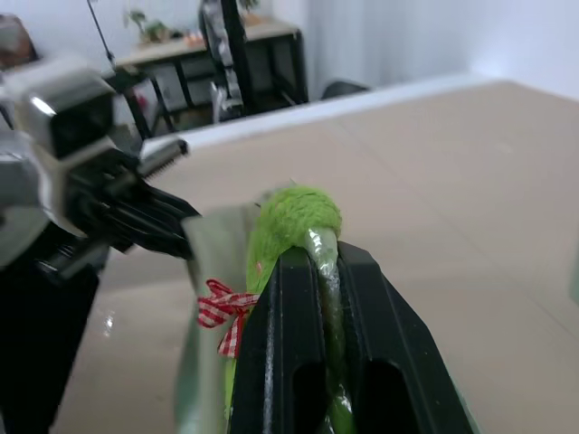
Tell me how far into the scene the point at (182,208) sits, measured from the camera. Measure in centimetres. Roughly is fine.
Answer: 21 centimetres
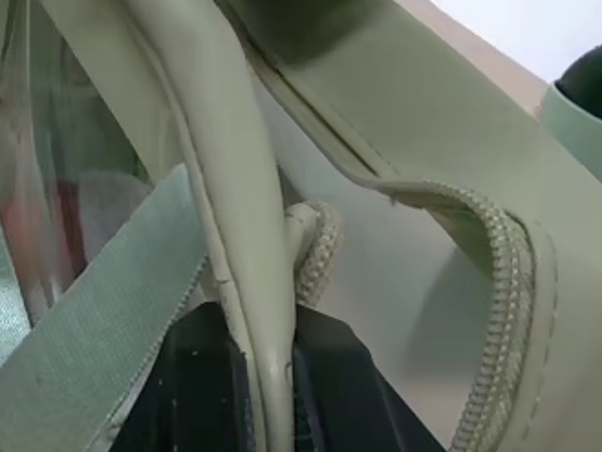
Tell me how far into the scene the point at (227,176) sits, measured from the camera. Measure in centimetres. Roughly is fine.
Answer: 9 centimetres
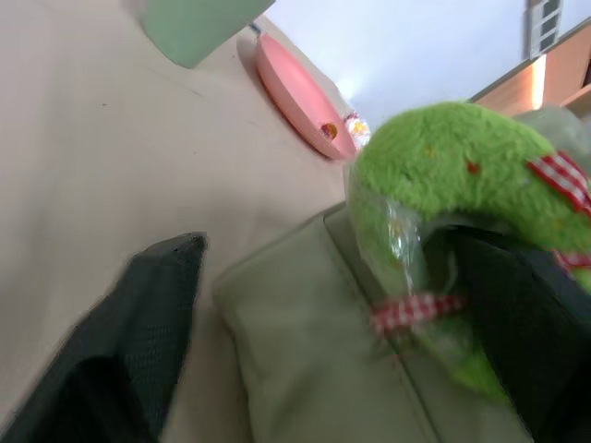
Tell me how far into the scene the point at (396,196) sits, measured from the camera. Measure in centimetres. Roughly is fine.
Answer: 9 centimetres
